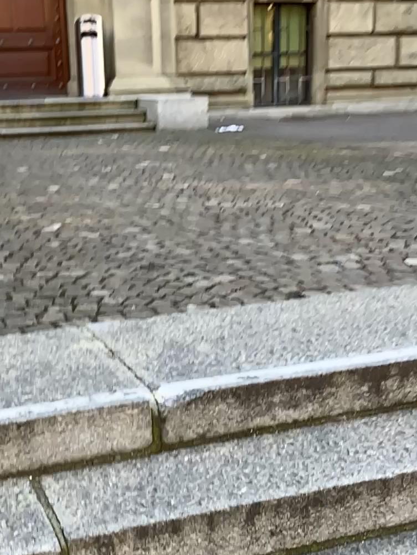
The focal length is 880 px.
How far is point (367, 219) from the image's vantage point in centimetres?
446

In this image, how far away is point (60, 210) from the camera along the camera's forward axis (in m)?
4.87

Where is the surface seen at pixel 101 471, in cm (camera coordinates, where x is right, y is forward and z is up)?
(-25, 206, -46)

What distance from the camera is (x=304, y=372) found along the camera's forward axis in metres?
2.34

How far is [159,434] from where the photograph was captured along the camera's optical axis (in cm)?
219

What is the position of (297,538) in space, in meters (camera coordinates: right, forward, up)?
(0.20, 1.97, -0.59)

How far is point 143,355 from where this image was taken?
8.12ft

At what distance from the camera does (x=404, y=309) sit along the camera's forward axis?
9.57 feet

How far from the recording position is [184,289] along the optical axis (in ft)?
10.7

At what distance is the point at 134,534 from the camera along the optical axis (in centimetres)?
184

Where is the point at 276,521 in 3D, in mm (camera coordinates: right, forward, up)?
(150, 1955, -544)

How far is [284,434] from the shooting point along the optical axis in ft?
7.34
